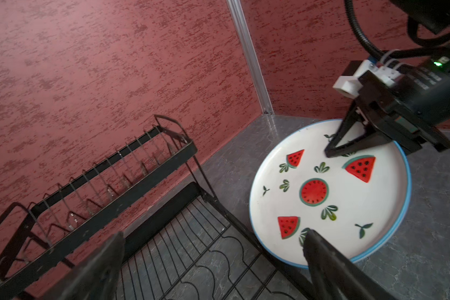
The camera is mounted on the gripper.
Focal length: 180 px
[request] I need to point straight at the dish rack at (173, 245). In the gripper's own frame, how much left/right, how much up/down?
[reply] Left by 8.9 cm, down by 30.5 cm.
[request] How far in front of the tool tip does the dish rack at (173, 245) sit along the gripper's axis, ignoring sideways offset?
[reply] 20.8 cm.
